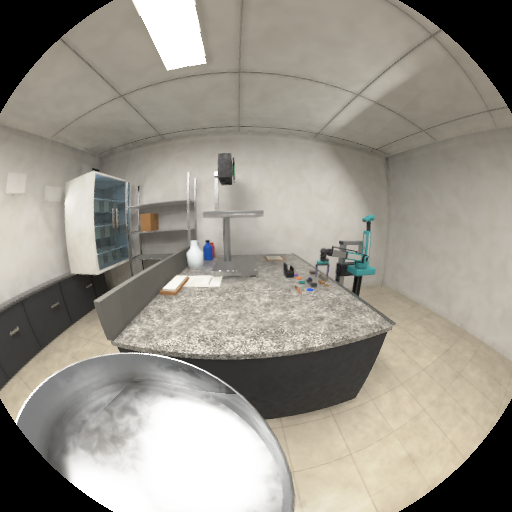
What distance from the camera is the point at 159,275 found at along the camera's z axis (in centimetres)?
159.7

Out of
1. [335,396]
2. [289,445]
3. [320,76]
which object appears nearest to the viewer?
[289,445]

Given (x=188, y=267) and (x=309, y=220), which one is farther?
(x=309, y=220)

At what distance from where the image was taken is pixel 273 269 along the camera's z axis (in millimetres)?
2434

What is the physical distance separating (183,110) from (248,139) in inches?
57.43

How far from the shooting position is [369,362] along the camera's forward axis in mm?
1000

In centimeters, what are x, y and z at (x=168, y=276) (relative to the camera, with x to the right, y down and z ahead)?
(-99.4, 23.3, 183.0)

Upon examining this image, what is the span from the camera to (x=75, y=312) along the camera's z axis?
1936 mm

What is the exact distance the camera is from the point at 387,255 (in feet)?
12.35

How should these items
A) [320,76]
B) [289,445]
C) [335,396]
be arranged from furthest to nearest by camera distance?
[320,76] > [335,396] > [289,445]

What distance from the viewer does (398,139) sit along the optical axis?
7.242ft

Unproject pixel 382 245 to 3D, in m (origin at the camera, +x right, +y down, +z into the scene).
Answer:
(3.268, -0.271, 3.750)

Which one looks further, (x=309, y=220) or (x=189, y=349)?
(x=309, y=220)

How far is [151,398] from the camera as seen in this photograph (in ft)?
1.08

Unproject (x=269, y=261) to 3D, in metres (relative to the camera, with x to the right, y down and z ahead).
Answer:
(0.222, 0.091, 2.904)

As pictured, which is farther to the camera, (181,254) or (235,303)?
(181,254)

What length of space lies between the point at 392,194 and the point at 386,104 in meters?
2.61

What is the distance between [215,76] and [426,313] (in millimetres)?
5154

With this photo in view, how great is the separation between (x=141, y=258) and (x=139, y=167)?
6.541ft

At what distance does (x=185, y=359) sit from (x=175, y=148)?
372.0 centimetres

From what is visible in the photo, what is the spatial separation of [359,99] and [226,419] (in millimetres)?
3290

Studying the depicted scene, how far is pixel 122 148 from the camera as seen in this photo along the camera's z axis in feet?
8.73

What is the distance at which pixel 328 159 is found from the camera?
322.7cm
